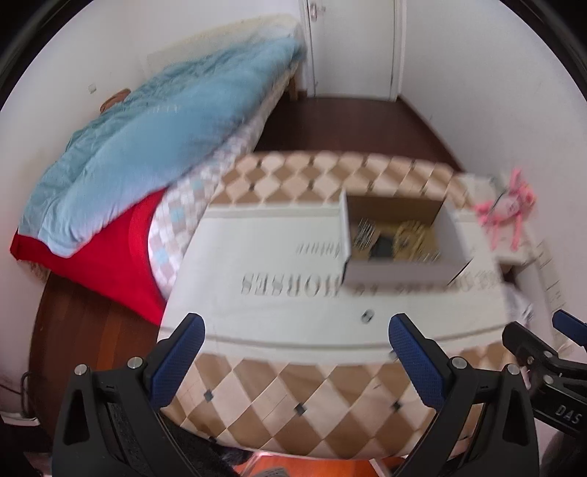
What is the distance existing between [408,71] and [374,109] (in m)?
0.57

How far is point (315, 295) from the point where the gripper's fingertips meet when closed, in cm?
18.2

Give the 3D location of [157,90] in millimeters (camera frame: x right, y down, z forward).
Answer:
(-899, -1041, 987)

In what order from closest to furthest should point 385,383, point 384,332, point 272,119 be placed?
1. point 385,383
2. point 384,332
3. point 272,119

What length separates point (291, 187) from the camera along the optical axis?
43.5cm

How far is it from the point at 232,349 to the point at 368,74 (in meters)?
2.43

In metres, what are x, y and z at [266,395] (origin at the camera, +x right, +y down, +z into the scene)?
(-0.035, 0.180, 0.235)

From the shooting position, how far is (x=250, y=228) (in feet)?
1.27

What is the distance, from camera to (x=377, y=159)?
1.547 feet

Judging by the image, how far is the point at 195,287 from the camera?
1.080ft

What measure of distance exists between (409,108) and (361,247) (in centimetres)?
204.7

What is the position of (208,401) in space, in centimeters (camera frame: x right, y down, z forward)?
(-11.3, 20.0, 23.0)

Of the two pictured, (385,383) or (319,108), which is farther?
(319,108)

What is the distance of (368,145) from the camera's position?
130.2 centimetres

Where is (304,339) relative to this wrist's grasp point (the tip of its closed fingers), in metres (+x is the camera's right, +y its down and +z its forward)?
(0.013, 0.082, 0.143)

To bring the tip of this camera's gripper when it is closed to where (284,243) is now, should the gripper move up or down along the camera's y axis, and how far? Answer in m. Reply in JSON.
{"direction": "up", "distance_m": 0.044}

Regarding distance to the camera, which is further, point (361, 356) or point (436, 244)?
point (436, 244)

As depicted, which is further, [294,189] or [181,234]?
[294,189]

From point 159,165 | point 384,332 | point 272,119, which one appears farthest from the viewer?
point 272,119

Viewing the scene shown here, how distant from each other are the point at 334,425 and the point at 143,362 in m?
0.24

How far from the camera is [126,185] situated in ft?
1.08

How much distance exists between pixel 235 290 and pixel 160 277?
17.5 cm

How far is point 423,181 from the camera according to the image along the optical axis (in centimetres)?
42.2

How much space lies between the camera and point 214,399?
23.3cm

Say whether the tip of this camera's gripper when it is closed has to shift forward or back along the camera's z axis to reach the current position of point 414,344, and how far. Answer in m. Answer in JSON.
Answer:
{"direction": "back", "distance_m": 0.050}

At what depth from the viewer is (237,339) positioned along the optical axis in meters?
0.28

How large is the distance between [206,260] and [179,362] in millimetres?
297
